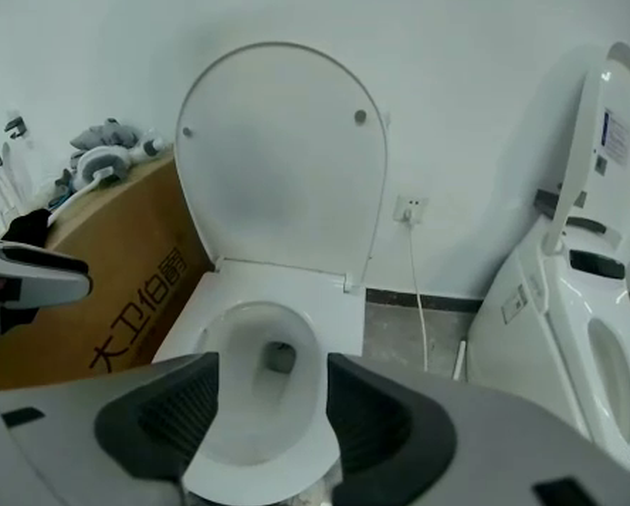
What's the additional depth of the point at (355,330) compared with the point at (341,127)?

3.8 inches

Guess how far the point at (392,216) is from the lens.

24.0 inches

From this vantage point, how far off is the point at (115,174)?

14.3 inches

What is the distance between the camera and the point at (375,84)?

15.6 inches

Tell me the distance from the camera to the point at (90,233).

9.3 inches

